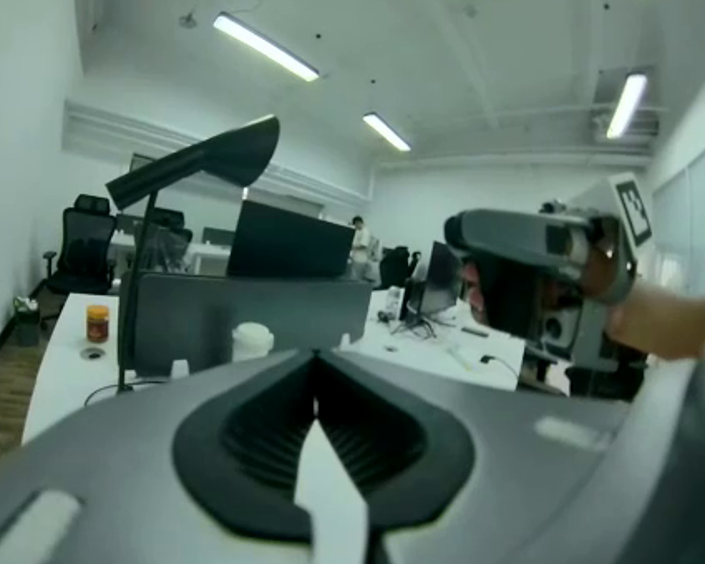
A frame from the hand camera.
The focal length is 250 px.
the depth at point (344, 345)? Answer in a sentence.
The distance between the camera and point (344, 345) comes out to 0.96 m.

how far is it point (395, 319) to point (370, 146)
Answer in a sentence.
The vector from point (395, 319) to point (370, 146) has a length of 4.79 m.

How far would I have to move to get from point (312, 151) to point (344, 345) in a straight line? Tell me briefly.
The distance from point (312, 151) to point (344, 345) is 4.27 m.

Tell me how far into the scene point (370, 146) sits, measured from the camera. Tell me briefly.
Along the camera's viewing axis, point (370, 146) is 5.04 m out.

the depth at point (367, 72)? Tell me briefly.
From the lens, point (367, 72) is about 2.66 m away.

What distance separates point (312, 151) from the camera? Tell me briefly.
The camera sees point (312, 151) at a depth of 4.22 m.

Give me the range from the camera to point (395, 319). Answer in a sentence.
The estimated depth of point (395, 319) from the camera is 1.46 m.

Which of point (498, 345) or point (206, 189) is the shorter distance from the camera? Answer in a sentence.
Looking at point (498, 345) and point (206, 189), the camera sits closer to point (498, 345).

